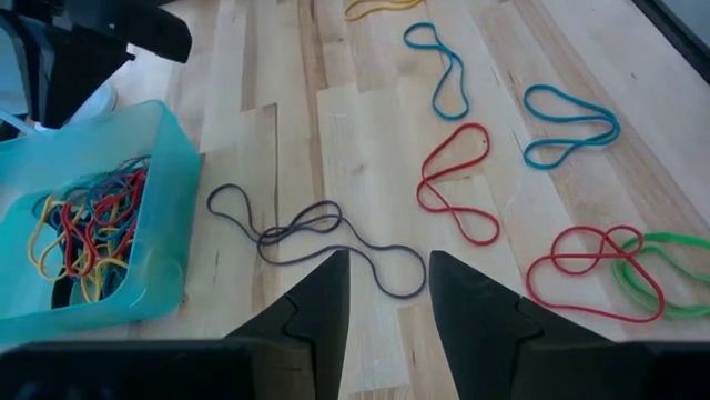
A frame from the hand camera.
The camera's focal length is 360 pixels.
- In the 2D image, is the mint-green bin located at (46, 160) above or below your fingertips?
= above
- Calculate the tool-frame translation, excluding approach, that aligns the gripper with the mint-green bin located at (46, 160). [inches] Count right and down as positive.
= -13.0, 1.1
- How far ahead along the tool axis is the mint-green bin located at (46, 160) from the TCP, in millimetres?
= 259
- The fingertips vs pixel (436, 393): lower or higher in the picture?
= higher
